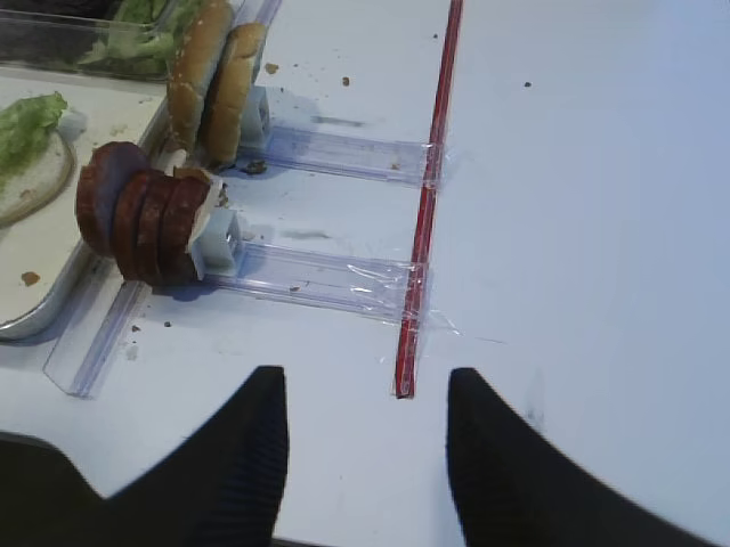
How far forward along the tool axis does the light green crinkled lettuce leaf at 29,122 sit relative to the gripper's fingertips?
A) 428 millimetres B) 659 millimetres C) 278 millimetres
C
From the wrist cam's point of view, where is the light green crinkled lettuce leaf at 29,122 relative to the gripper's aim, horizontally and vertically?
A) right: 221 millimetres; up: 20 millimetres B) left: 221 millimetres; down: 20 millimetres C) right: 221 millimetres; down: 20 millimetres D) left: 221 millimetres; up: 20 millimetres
D
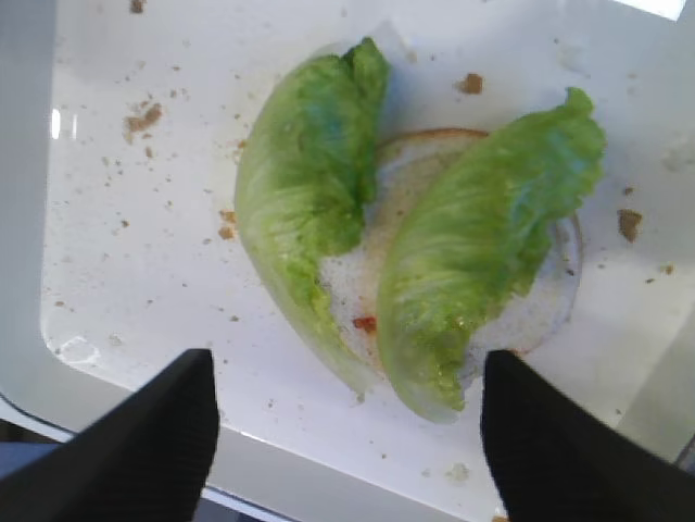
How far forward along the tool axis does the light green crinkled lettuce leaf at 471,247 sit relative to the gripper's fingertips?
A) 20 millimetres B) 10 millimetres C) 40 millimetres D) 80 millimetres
C
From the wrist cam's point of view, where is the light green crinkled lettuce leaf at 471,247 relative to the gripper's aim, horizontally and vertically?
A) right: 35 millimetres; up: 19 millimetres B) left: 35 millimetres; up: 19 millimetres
A
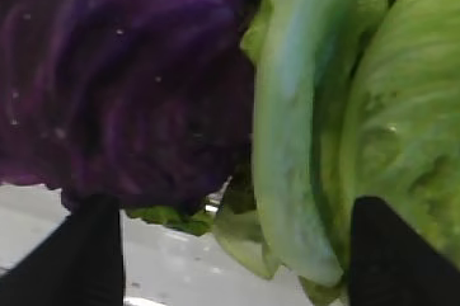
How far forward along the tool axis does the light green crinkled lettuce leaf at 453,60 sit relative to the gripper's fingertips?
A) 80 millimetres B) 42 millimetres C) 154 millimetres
B
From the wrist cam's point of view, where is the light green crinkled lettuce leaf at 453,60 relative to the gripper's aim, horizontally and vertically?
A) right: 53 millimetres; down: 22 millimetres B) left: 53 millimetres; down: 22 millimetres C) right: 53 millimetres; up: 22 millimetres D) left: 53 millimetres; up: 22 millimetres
C
